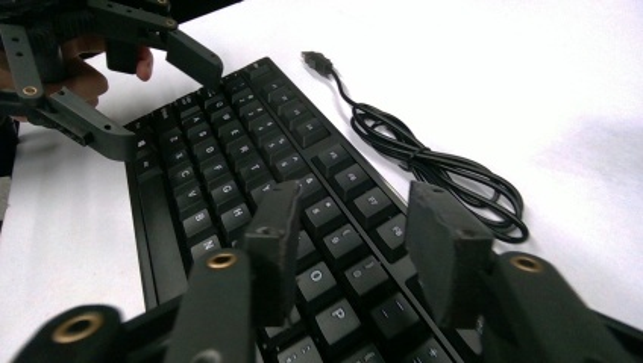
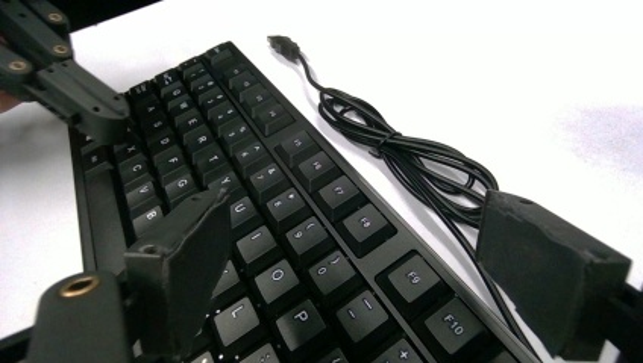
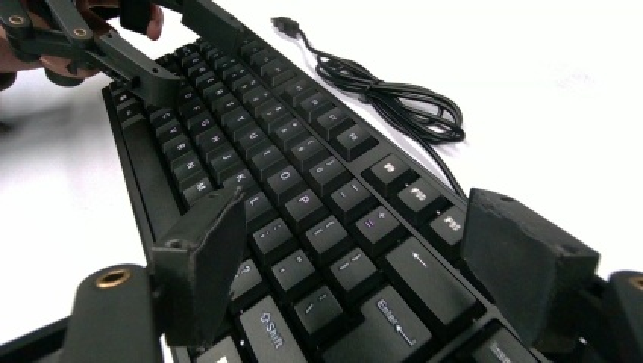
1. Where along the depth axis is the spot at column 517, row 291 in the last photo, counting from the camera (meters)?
About 0.074 metres.
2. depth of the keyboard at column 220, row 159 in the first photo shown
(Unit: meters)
About 0.198 metres.
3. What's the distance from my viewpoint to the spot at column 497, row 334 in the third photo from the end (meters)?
About 0.060 metres.
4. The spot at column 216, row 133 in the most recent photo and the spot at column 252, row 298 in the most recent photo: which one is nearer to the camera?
The spot at column 252, row 298 in the most recent photo.
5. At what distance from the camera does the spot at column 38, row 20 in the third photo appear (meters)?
About 0.160 metres.
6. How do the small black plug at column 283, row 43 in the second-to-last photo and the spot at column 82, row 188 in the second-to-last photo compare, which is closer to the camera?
The spot at column 82, row 188 in the second-to-last photo.
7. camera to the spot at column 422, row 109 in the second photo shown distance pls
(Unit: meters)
About 0.199 metres.
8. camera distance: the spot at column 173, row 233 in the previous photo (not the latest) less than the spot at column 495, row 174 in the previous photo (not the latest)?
Yep.
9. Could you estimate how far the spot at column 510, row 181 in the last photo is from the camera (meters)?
About 0.158 metres.
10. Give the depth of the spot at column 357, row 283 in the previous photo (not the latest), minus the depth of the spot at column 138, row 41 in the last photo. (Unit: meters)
-0.216 metres.
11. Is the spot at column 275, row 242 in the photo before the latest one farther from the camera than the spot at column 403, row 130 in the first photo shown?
Nope.
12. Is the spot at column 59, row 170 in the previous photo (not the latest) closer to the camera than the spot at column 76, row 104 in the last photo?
Yep.
